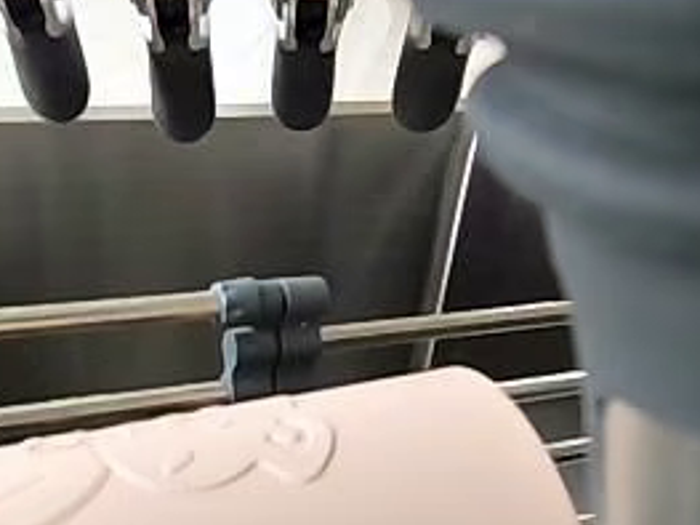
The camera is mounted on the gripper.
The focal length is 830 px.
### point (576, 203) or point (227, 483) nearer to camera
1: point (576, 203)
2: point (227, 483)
1

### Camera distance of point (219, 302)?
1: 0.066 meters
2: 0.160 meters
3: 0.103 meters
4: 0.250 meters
4

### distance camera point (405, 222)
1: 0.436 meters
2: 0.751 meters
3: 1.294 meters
1

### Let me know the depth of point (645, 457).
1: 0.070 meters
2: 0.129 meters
1

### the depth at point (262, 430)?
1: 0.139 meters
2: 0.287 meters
1

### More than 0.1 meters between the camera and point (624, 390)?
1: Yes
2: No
2

